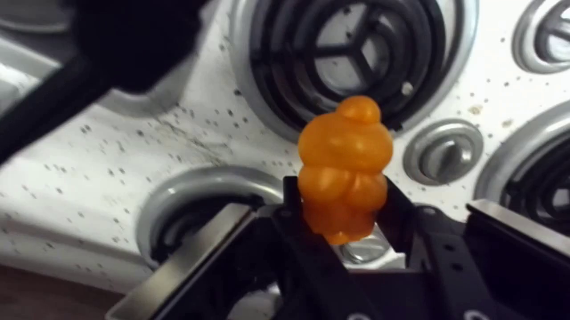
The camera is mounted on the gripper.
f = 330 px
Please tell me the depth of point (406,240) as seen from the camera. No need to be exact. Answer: 5 inches
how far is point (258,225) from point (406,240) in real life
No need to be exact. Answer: 2 inches
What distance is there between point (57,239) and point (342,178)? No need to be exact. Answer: 9 inches
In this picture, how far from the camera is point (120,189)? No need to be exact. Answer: 9 inches
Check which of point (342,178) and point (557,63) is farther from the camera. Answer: point (557,63)
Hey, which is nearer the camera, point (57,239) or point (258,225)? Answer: point (258,225)
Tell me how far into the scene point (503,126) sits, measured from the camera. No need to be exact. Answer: 9 inches
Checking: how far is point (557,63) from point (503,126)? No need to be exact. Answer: 2 inches
